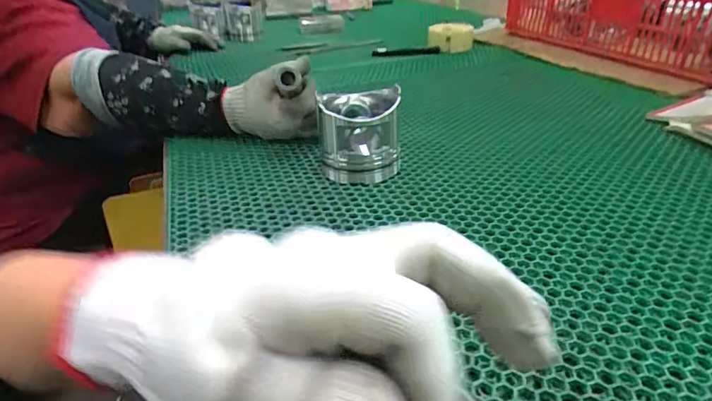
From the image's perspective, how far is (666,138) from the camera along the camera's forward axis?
56.0cm

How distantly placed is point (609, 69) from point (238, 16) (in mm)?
801

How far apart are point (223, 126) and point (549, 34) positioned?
78.0 cm

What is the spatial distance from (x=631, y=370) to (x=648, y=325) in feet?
0.150

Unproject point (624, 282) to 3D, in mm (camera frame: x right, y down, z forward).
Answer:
(203, 62, 343)

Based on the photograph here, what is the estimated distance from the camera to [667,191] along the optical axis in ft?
1.471

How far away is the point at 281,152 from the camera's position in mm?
566

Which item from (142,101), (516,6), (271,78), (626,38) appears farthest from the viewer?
(516,6)

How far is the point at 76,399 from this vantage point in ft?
3.099

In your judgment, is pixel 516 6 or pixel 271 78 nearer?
pixel 271 78

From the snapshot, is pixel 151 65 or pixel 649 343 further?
pixel 151 65

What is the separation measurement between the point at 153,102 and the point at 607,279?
53.2cm

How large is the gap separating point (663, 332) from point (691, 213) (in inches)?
6.80

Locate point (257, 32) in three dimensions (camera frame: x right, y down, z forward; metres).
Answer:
(-0.222, -0.380, 1.024)

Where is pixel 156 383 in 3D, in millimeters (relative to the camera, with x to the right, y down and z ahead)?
(-58, 53, 132)

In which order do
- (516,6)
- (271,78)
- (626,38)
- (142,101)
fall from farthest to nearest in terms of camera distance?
1. (516,6)
2. (626,38)
3. (142,101)
4. (271,78)

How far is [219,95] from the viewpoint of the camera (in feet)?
1.839

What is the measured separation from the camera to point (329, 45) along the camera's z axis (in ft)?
3.752

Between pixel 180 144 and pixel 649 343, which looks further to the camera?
pixel 180 144

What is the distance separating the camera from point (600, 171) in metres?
0.489

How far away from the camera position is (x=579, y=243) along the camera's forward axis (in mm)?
386

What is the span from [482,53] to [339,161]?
2.166 feet

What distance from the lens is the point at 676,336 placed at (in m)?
0.296
